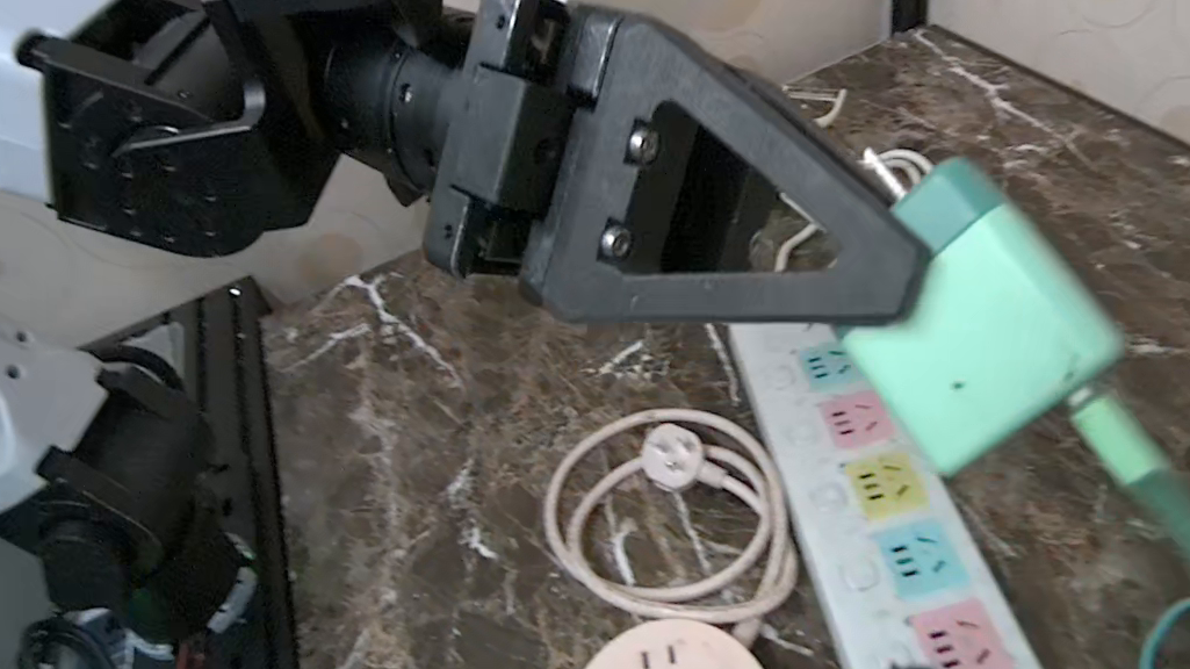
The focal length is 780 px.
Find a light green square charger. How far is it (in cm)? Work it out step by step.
Location: (1011, 337)
Opposite edges: (874, 384), (1050, 246)
Apparent size = √((1050 − 874)² + (384 − 246)²) = 224 px
Actual size ≈ 4.0 cm
Distance from the camera = focal length × actual size / apparent size = 780 × 4.0 / 224 = 13.9 cm
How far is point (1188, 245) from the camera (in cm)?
53.9
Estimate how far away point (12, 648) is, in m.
0.47
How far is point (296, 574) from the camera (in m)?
0.47
